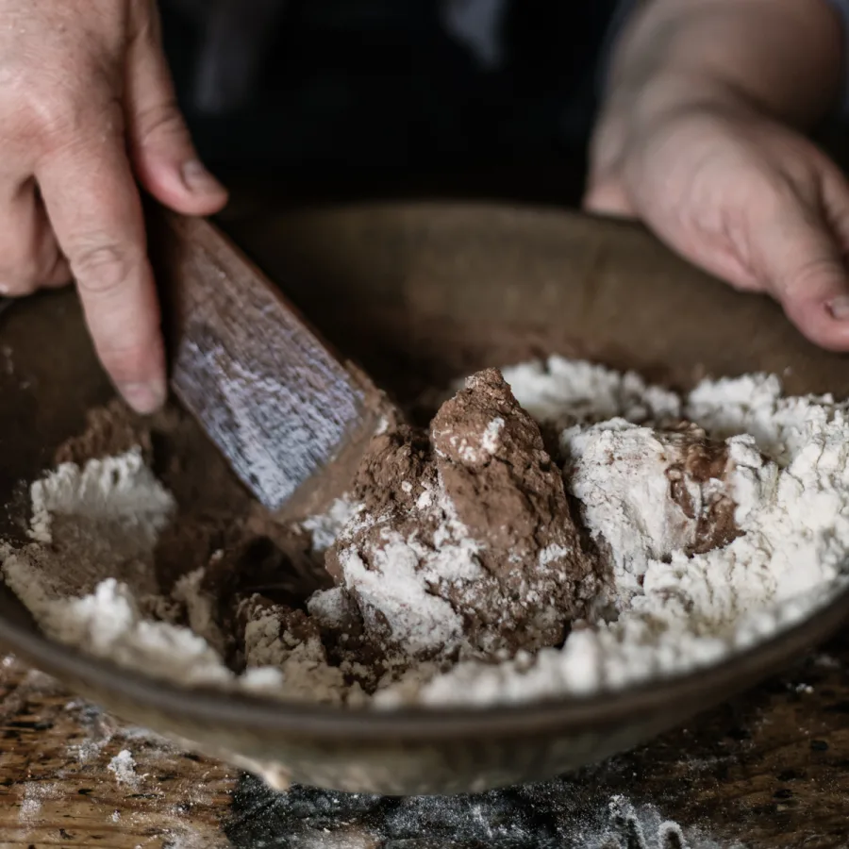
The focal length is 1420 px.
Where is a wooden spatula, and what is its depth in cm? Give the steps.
Location: (258, 371)
Endpoints: (154, 212), (338, 495)
Span in the image = sqrt((338 - 154)**2 + (495 - 212)**2) = 338 px
Physical span ~ 9.5 cm
Depth = focal length * physical span / span in the image = 1420 * 9.5 / 338 = 39.9 cm
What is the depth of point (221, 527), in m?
0.402
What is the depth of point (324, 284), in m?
0.455
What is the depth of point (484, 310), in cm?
45.4
